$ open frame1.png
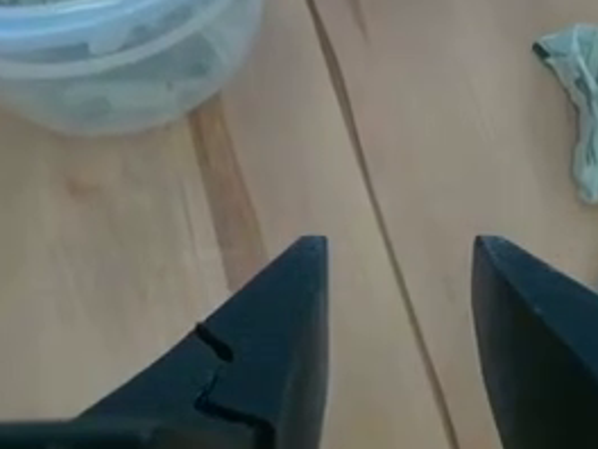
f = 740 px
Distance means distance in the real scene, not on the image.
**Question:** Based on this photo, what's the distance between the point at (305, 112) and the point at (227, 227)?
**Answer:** 4.1cm

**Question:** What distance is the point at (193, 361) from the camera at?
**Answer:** 7.0cm

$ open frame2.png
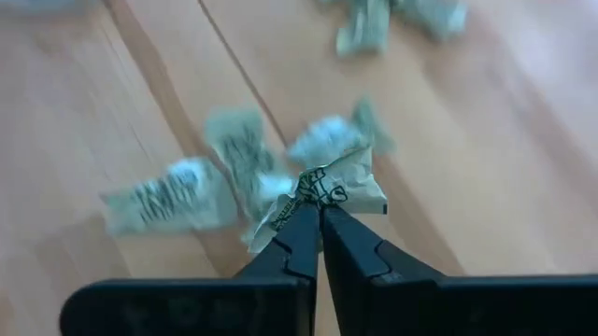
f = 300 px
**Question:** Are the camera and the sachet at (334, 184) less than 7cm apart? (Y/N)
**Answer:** N

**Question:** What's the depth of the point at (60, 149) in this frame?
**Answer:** 13.8cm

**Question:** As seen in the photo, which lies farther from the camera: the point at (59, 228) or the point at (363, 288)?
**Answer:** the point at (59, 228)

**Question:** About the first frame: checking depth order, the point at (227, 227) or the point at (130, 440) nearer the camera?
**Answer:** the point at (130, 440)

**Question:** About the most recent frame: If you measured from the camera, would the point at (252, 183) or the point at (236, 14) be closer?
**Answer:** the point at (252, 183)

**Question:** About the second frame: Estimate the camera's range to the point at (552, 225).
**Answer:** 15.6cm

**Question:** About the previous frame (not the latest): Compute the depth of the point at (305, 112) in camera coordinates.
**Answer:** 21.5cm

